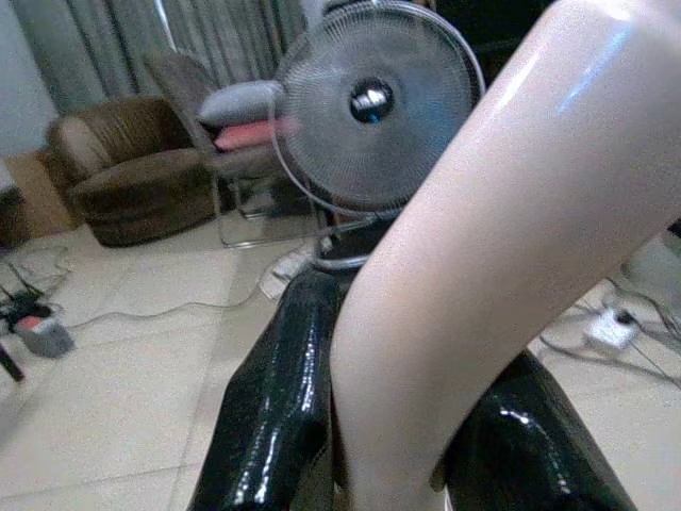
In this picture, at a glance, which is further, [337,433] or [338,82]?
[338,82]

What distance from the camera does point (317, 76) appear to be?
884 millimetres

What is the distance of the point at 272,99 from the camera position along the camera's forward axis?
92.3 centimetres

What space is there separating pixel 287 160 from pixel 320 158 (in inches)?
2.91

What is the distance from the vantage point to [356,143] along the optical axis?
87.9cm

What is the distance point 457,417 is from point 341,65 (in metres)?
0.906

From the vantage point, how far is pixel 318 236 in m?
1.055

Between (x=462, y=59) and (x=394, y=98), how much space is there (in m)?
0.148

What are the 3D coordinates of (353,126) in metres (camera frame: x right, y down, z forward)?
(0.028, -0.253, 0.875)

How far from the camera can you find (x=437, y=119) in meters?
0.849

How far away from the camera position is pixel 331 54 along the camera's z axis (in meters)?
0.878

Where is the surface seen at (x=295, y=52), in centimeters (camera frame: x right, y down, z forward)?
(-9.3, -41.4, 89.7)

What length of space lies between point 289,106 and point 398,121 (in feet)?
0.753

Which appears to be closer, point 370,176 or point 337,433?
point 337,433

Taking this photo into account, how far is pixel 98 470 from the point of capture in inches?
36.58

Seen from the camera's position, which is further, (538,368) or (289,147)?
(289,147)

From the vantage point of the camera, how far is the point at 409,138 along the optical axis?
0.863m
